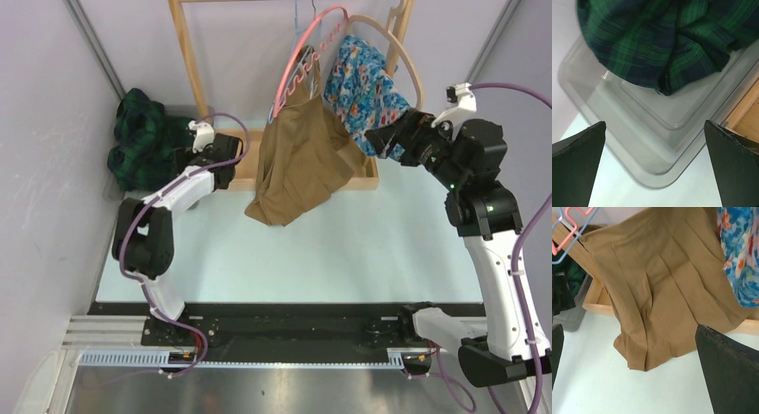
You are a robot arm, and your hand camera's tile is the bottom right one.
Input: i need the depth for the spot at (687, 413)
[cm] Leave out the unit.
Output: 51.5
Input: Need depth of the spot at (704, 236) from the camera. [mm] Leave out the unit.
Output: 527
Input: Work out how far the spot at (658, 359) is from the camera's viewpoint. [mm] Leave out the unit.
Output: 589
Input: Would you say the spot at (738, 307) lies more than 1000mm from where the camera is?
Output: No
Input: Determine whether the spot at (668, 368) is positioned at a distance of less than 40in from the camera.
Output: Yes
